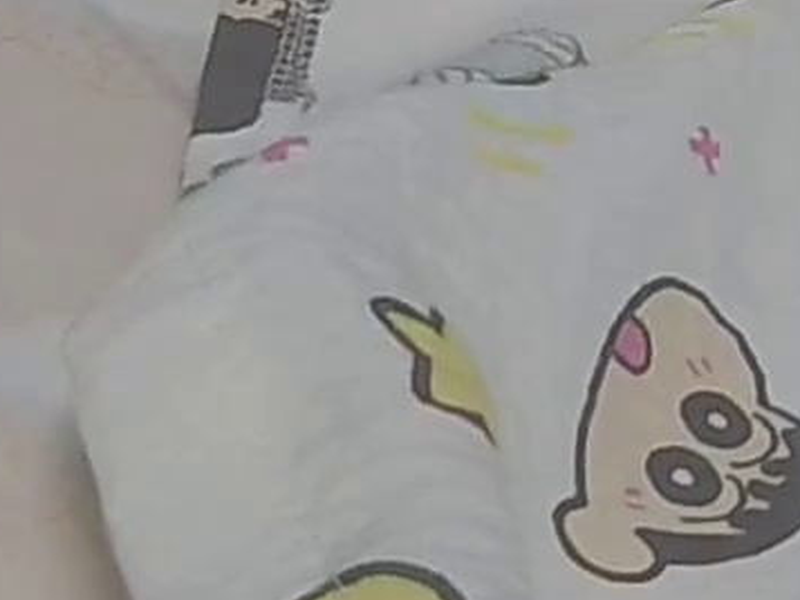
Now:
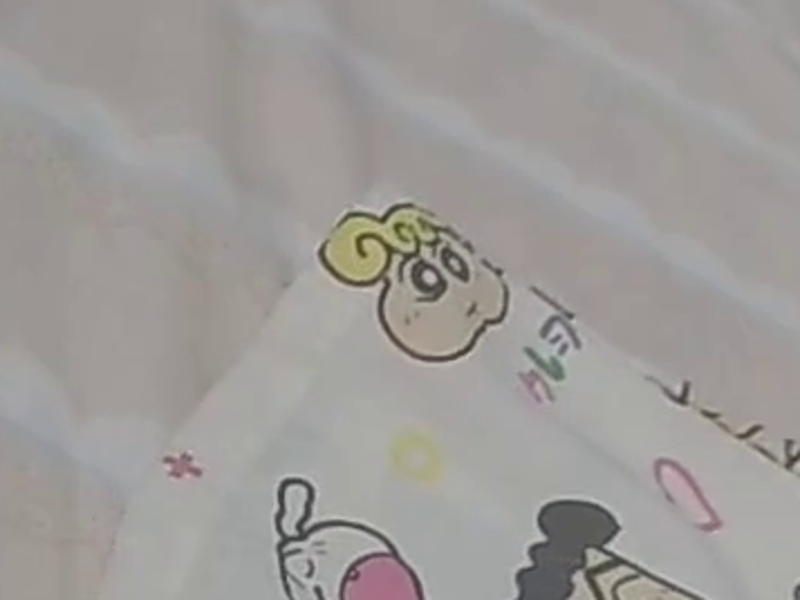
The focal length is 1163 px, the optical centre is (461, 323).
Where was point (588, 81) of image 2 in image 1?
out of view
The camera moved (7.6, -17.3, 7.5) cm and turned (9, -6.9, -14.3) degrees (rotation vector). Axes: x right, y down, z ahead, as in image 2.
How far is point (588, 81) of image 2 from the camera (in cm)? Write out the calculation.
Same point in image 1: out of view, so can't triangulate
Estimated depth ~ 38.1 cm
